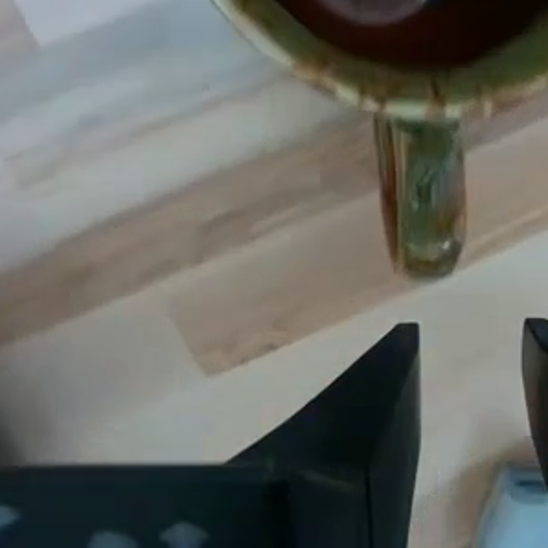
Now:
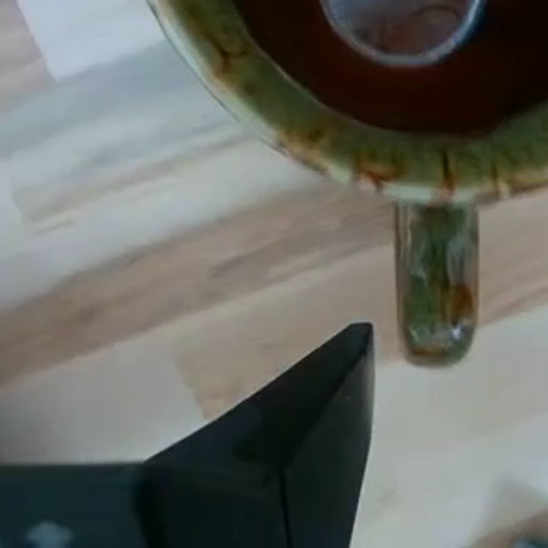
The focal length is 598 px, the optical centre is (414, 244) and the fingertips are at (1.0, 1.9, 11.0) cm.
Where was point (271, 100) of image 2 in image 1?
[283, 34]
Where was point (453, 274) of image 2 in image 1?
[445, 190]
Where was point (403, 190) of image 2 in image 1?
[401, 108]
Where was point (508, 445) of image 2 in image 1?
[488, 379]
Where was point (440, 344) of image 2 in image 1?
[431, 256]
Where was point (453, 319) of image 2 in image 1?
[446, 231]
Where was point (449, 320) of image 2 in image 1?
[443, 233]
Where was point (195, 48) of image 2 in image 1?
out of view
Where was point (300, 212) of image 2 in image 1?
[281, 170]
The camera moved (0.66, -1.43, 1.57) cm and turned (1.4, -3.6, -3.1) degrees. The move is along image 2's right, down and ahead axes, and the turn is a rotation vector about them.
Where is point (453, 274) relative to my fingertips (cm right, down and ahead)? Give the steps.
Same point in image 1: (445, 190)
Lens distortion: small
With the camera's turn undone = (445, 190) rotated by (-1.4, 3.6, 3.1) degrees = (485, 207)
Disparity in y = 207 - 274 = -67 px
Pixels from centre = 207 - 244 = -37 px
Depth = (focal length * move down - pixels from centre * move ahead) / disparity = (598 * (-1.43) - (-37) * 1.57) / (-67) = (-855.14 - (-58.09)) / (-67) = -797.05 / (-67) = 11.9 cm
Right of the camera = (x - centre x) * depth / focal length = (453 - 414) * 11.9 / 598 = 0.8 cm
Down from the camera = (y - centre y) * depth / focal length = (274 - 244) * 11.9 / 598 = 0.6 cm
Offset = (right, down, depth) - fingertips = (0.8, 0.6, 11.9) - (1.0, 1.9, 11.0) = (-0.2, -1.3, 0.9) cm
Between the fingers? maybe
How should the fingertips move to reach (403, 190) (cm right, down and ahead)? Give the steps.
Same point in image 1: (401, 108)
Lens distortion: small
With the camera's turn undone = (401, 108) rotated by (-1.4, 3.6, 3.1) degrees = (445, 124)
Disparity in y = 124 - 190 = -66 px
Pixels from centre = 124 - 244 = -120 px
Depth = (focal length * move down - pixels from centre * move ahead) / disparity = (598 * (-1.43) - (-120) * 1.57) / (-66) = (-855.14 - (-188.4)) / (-66) = -666.74 / (-66) = 10.1 cm
Right of the camera = (x - centre x) * depth / focal length = (403 - 414) * 10.1 / 598 = -0.2 cm
Down from the camera = (y - centre y) * depth / focal length = (190 - 244) * 10.1 / 598 = -0.9 cm
Offset = (right, down, depth) - fingertips = (-0.2, -0.9, 10.1) - (1.0, 1.9, 11.0) = (-1.2, -2.8, -0.9) cm
Between the fingers? no
